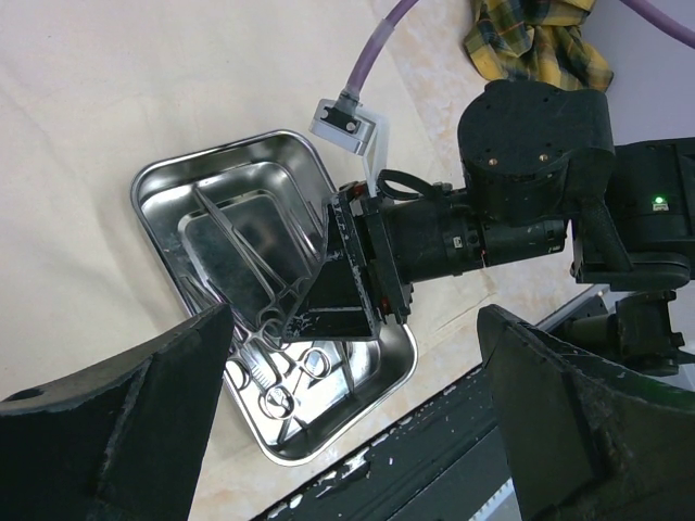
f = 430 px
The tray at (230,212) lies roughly 9.7 inches from the fingertips.
